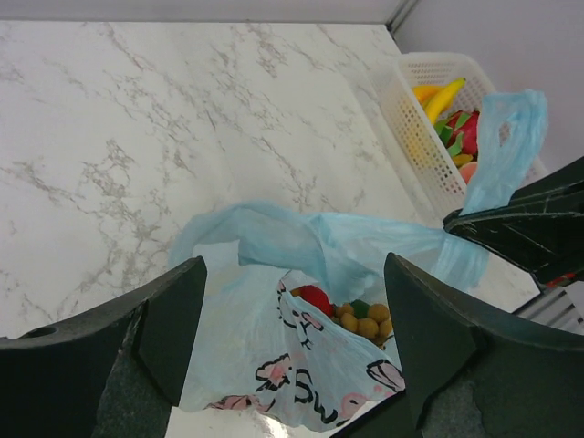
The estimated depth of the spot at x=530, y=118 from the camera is 20.3 cm.
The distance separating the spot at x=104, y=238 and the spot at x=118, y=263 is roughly 3.7 cm.
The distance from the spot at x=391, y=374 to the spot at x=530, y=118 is 18.0 cm.
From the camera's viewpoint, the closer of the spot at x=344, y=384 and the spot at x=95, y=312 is the spot at x=95, y=312.
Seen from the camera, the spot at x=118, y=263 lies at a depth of 44.6 cm.
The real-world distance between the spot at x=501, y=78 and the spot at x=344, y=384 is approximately 74.7 cm.
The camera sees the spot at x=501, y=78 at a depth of 74.2 cm.
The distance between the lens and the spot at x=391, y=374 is 23.9 cm.
